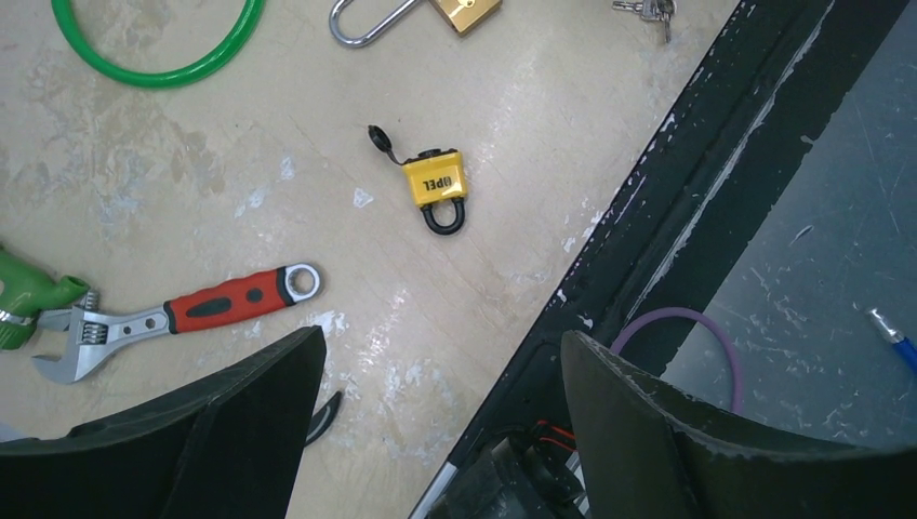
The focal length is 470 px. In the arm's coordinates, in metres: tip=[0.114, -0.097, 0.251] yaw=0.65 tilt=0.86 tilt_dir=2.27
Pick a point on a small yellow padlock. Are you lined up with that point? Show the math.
Small yellow padlock: pixel (434, 172)
Where the gripper would land if lowered straight down: (469, 298)
Offset right in the image ≈ -0.027 m
Offset up in the image ≈ 0.101 m
Image right, in the arm's axes = (cos(yaw), sin(yaw)) = (cos(0.65), sin(0.65)) = (0.796, 0.605)
Image up, in the arm's axes = (-sin(yaw), cos(yaw)) = (-0.605, 0.796)
Move = offset right × image right + offset up × image up = -0.027 × (0.796, 0.605) + 0.101 × (-0.605, 0.796) = (-0.083, 0.064) m
Goal = tip + move = (0.114, -0.097) + (-0.083, 0.064) = (0.031, -0.033) m
Distance to move = √((-0.083)² + 0.064²) = 0.105 m
Lined up (within 0.02 m)? 0.105 ≥ 0.02, so no
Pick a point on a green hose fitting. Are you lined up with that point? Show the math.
Green hose fitting: pixel (157, 80)
Where the gripper would land if lowered straight down: (469, 298)
Offset right in the image ≈ -0.264 m
Offset up in the image ≈ 0.183 m
Image right, in the arm's axes = (cos(yaw), sin(yaw)) = (cos(0.65), sin(0.65)) = (0.796, 0.605)
Image up, in the arm's axes = (-sin(yaw), cos(yaw)) = (-0.605, 0.796)
Move = offset right × image right + offset up × image up = -0.264 × (0.796, 0.605) + 0.183 × (-0.605, 0.796) = (-0.321, -0.014) m
Goal = tip + move = (0.114, -0.097) + (-0.321, -0.014) = (-0.207, -0.111) m
Distance to move = √((-0.321)² + (-0.014)²) = 0.321 m
Lined up (within 0.02 m)? 0.321 ≥ 0.02, so no
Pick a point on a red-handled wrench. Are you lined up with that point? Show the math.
Red-handled wrench: pixel (253, 296)
Where the gripper would land if lowered straight down: (469, 298)
Offset right in the image ≈ -0.177 m
Offset up in the image ≈ 0.002 m
Image right, in the arm's axes = (cos(yaw), sin(yaw)) = (cos(0.65), sin(0.65)) = (0.796, 0.605)
Image up, in the arm's axes = (-sin(yaw), cos(yaw)) = (-0.605, 0.796)
Move = offset right × image right + offset up × image up = -0.177 × (0.796, 0.605) + 0.002 × (-0.605, 0.796) = (-0.142, -0.105) m
Goal = tip + move = (0.114, -0.097) + (-0.142, -0.105) = (-0.028, -0.202) m
Distance to move = √((-0.142)² + (-0.105)²) = 0.177 m
Lined up (within 0.02 m)? 0.177 ≥ 0.02, so no
